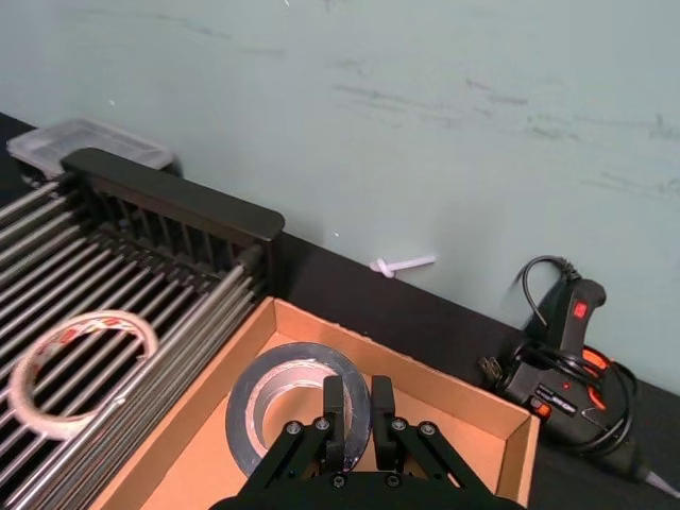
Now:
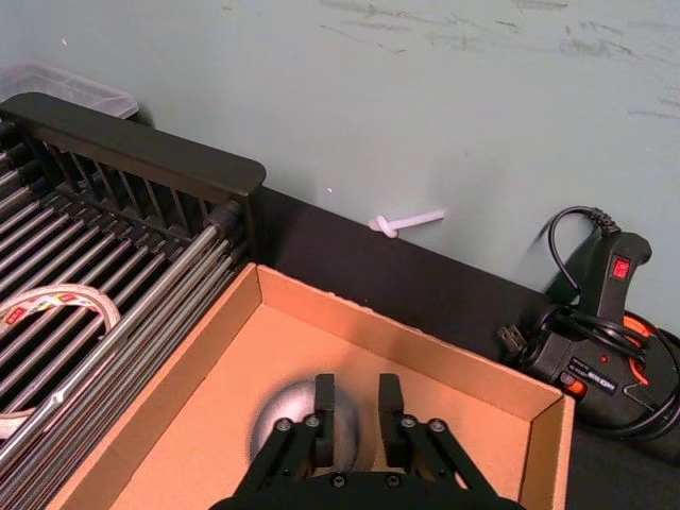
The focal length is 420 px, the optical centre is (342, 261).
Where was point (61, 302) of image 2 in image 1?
[105, 325]
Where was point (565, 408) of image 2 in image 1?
[532, 426]
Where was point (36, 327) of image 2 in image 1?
[84, 347]
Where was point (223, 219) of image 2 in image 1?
[249, 260]
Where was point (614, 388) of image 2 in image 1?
[574, 411]
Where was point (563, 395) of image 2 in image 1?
[530, 415]
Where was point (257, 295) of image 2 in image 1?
[273, 325]
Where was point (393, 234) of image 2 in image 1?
[391, 274]
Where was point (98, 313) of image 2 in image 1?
[136, 336]
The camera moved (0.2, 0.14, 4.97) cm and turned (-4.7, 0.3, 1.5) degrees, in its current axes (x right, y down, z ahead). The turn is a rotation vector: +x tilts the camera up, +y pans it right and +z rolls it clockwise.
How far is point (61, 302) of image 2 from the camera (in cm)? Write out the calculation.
Match in image 1: (105, 325)
Lens distortion: small
With the camera's turn undone = (105, 325) rotated by (4.7, -0.3, -1.5) degrees = (106, 296)
Shift in x = 106 - 61 = 45 px
Pixels from centre = 106 - 342 = -236 px
Depth = (focal length × move right - pixels from centre × move ahead) / shift = (420 × 0.2 - (-236) × 4.97) / 45 = (84 - (-1172.92)) / 45 = 1256.92 / 45 = 27.9 cm
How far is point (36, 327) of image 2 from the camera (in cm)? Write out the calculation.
Match in image 1: (84, 347)
Lens distortion: small
With the camera's turn undone = (84, 347) rotated by (4.7, -0.3, -1.5) degrees = (86, 318)
Shift in x = 86 - 36 = 50 px
Pixels from centre = 86 - 342 = -256 px
Depth = (focal length × move right - pixels from centre × move ahead) / shift = (420 × 0.2 - (-256) × 4.97) / 50 = (84 - (-1272.32)) / 50 = 1356.32 / 50 = 27.1 cm
